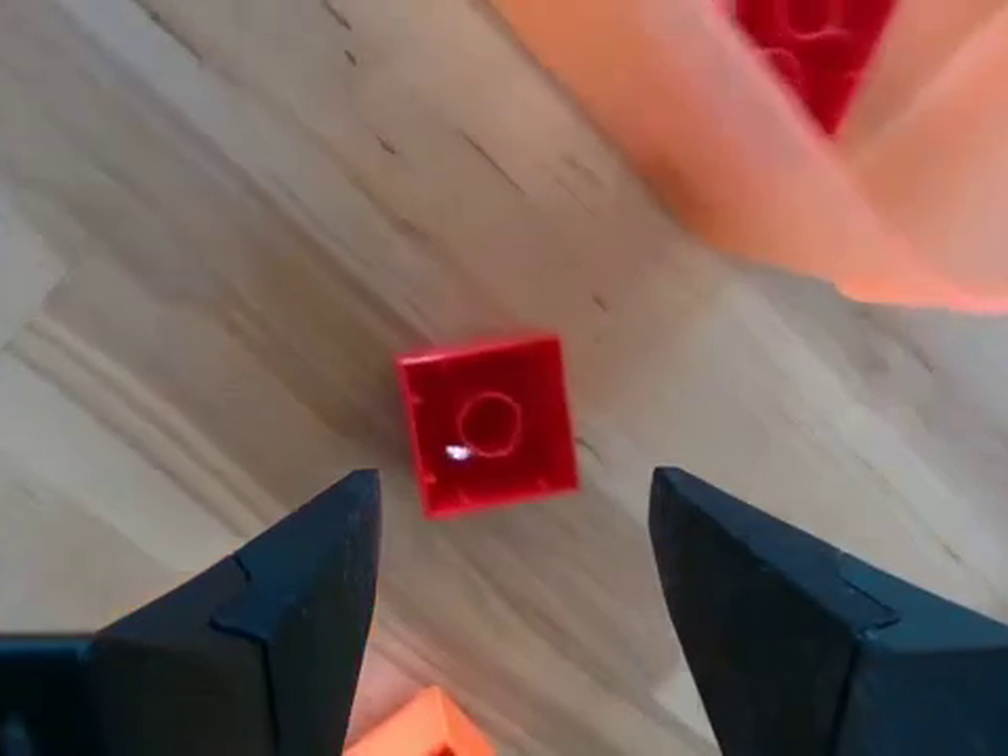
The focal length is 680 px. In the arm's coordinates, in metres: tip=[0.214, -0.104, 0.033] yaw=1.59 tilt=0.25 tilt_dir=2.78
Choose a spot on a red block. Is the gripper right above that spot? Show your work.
Red block: pixel (484, 389)
Where the gripper would land: (497, 455)
Gap right in the picture ≈ -0.003 m
Gap up in the picture ≈ 0.013 m
Picture right, in the arm's axes = (cos(yaw), sin(yaw)) = (cos(1.59), sin(1.59)) = (-0.019, 1.000)
Picture up, in the arm's axes = (-sin(yaw), cos(yaw)) = (-1.000, -0.019)
Move = gap right × picture right + gap up × picture up = -0.003 × (-0.019, 1.000) + 0.013 × (-1.000, -0.019) = (-0.013, -0.003) m
Target = tip + move = (0.214, -0.104) + (-0.013, -0.003) = (0.201, -0.107) m
Distance to move = √((-0.013)² + (-0.003)²) = 0.013 m
Lined up (within 0.02 m)? 0.013 < 0.02, so yes
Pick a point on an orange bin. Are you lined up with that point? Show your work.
Orange bin: pixel (946, 208)
Where the gripper would land: (497, 455)
Gap right in the picture ≈ 0.113 m
Gap up in the picture ≈ 0.054 m
Picture right, in the arm's axes = (cos(yaw), sin(yaw)) = (cos(1.59), sin(1.59)) = (-0.019, 1.000)
Picture up, in the arm's axes = (-sin(yaw), cos(yaw)) = (-1.000, -0.019)
Move = gap right × picture right + gap up × picture up = 0.113 × (-0.019, 1.000) + 0.054 × (-1.000, -0.019) = (-0.056, 0.112) m
Target = tip + move = (0.214, -0.104) + (-0.056, 0.112) = (0.158, 0.008) m
Distance to move = √((-0.056)² + 0.112²) = 0.125 m
Lined up (within 0.02 m)? 0.125 ≥ 0.02, so no
